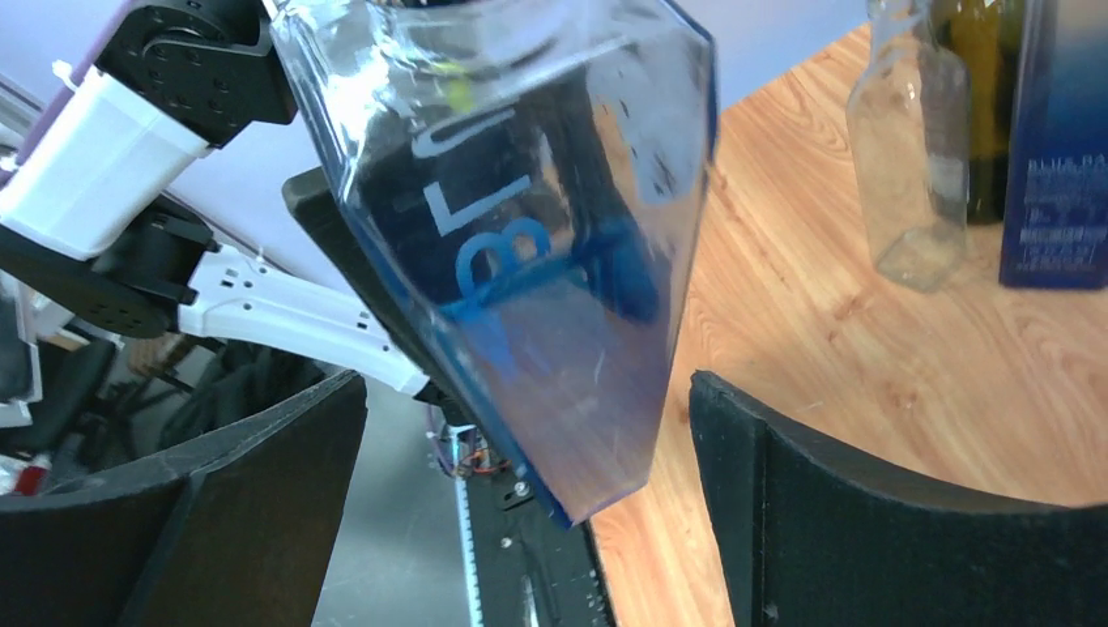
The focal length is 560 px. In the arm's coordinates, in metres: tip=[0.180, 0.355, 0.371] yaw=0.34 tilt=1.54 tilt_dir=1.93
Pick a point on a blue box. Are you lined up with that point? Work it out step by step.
Blue box: pixel (1056, 212)
Spot straight below the gripper: (777, 612)
Gap right in the picture ≈ 0.234 m
Gap up in the picture ≈ 0.187 m
Picture right, in the arm's axes = (cos(yaw), sin(yaw)) = (cos(0.34), sin(0.34)) = (0.943, 0.333)
Picture up, in the arm's axes = (-sin(yaw), cos(yaw)) = (-0.333, 0.943)
Move = gap right × picture right + gap up × picture up = 0.234 × (0.943, 0.333) + 0.187 × (-0.333, 0.943) = (0.158, 0.254) m
New position = tip + move = (0.180, 0.355) + (0.158, 0.254) = (0.338, 0.609) m
Distance to move = √(0.158² + 0.254²) = 0.299 m
Lined up (within 0.02 m)? 0.299 ≥ 0.02, so no
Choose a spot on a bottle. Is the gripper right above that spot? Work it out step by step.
Bottle: pixel (979, 26)
Spot straight below the gripper: (777, 612)
Gap right in the picture ≈ 0.220 m
Gap up in the picture ≈ 0.265 m
Picture right, in the arm's axes = (cos(yaw), sin(yaw)) = (cos(0.34), sin(0.34)) = (0.943, 0.333)
Picture up, in the arm's axes = (-sin(yaw), cos(yaw)) = (-0.333, 0.943)
Move = gap right × picture right + gap up × picture up = 0.220 × (0.943, 0.333) + 0.265 × (-0.333, 0.943) = (0.119, 0.323) m
New position = tip + move = (0.180, 0.355) + (0.119, 0.323) = (0.299, 0.678) m
Distance to move = √(0.119² + 0.323²) = 0.344 m
Lined up (within 0.02 m)? 0.344 ≥ 0.02, so no
